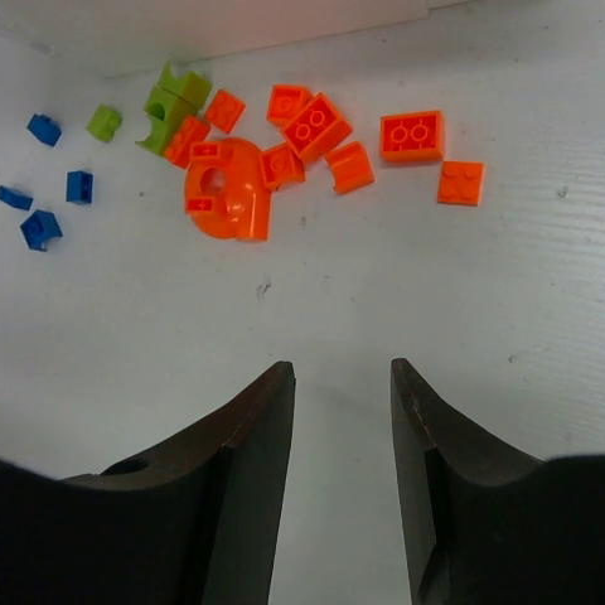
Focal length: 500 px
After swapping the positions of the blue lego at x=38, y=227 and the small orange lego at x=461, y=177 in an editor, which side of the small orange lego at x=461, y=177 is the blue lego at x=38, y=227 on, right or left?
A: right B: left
A
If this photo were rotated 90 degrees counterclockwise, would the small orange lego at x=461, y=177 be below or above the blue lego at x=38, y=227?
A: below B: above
B
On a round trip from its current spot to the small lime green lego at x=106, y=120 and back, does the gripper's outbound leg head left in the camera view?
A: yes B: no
A
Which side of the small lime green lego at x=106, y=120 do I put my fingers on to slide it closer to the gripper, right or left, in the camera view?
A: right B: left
B
